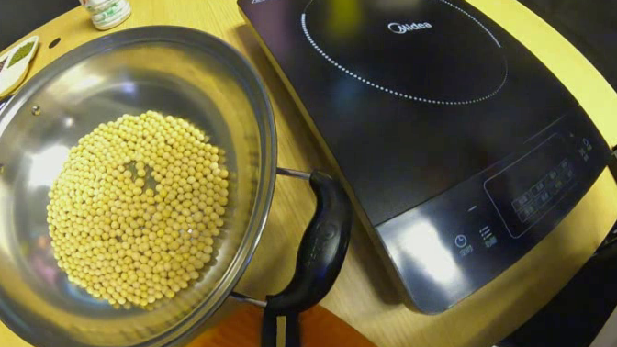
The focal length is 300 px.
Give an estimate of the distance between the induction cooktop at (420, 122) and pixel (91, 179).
10.4 in
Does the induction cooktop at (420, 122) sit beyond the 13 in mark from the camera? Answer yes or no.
No
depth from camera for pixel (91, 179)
7.9 in
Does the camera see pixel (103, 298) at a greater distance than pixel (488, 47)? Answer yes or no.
No
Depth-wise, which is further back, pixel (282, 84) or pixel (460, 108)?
Pixel (282, 84)
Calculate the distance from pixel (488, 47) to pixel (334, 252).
10.6 in
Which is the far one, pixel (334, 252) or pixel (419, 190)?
Pixel (419, 190)
